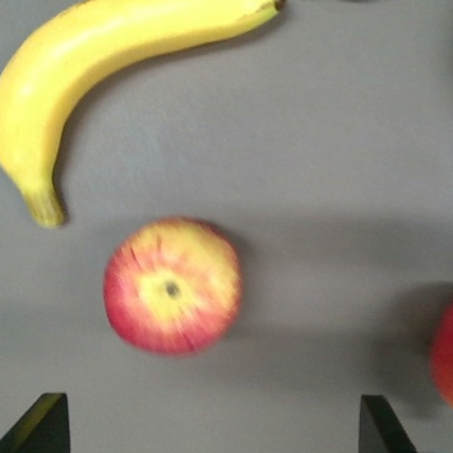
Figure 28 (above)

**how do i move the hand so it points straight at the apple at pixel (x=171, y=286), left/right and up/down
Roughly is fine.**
The offset is 26 millimetres to the left and 30 millimetres up.

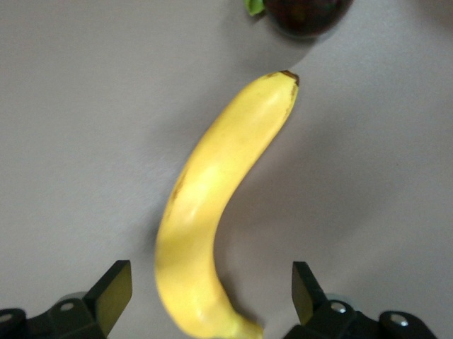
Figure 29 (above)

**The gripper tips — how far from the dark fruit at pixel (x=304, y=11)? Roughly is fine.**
Something like 161 millimetres.

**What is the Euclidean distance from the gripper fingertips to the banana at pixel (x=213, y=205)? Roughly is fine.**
Around 42 millimetres to the banana at pixel (x=213, y=205).

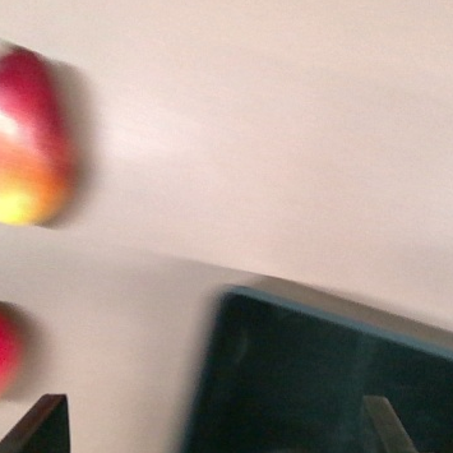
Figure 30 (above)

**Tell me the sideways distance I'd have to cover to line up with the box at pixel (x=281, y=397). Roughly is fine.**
I'd say 36 millimetres to the right.

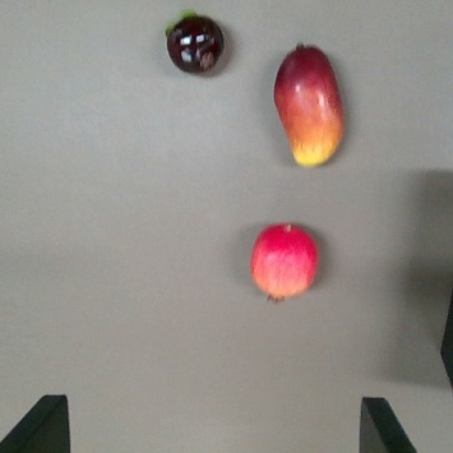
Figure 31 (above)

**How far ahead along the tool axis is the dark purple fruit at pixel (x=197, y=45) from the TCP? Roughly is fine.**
Something like 366 millimetres.

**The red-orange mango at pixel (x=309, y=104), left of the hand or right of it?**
I'm going with right.

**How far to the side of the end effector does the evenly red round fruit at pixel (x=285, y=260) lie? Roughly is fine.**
About 51 millimetres to the right.

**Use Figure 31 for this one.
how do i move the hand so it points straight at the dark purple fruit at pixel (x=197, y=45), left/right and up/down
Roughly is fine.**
Move the gripper 40 millimetres to the left and 227 millimetres up.

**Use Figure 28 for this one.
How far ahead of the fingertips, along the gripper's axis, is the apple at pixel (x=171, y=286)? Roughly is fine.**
That'd be 83 millimetres.

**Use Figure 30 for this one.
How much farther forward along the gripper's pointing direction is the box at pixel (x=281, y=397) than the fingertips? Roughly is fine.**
Approx. 184 millimetres.

